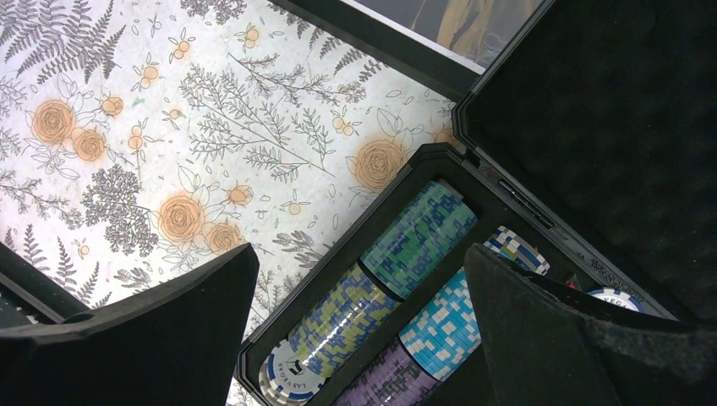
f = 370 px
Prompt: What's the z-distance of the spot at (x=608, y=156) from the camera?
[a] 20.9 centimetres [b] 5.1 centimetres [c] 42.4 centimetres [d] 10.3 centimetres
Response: a

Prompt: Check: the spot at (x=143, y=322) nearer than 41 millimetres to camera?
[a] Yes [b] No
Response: b

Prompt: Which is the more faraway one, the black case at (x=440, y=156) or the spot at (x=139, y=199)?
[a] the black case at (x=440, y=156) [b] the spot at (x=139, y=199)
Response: b

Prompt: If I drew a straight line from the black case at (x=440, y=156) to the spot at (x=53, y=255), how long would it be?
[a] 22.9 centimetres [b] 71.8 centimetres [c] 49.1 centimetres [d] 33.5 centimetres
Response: d

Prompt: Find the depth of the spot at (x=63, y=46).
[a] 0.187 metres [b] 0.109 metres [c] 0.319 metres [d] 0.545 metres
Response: c

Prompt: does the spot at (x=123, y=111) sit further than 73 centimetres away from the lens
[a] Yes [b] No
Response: b

